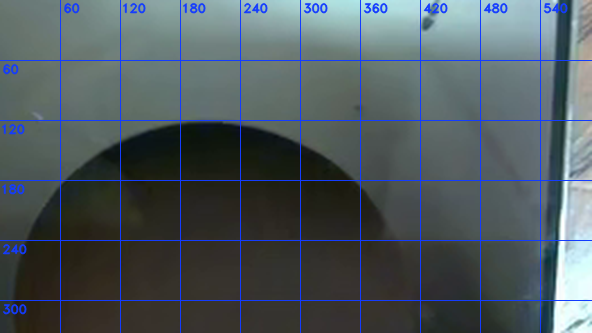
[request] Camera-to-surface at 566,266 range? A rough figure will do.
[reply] 91 mm
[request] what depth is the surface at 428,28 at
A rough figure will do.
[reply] 73 mm
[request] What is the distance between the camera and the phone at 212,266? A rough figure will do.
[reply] 77 mm
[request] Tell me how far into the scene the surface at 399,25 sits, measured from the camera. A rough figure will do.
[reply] 72 mm
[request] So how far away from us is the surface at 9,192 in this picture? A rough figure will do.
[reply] 73 mm
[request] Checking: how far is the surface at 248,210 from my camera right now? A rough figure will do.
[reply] 76 mm
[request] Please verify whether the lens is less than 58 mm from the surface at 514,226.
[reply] no
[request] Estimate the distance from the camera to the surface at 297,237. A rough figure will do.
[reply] 76 mm
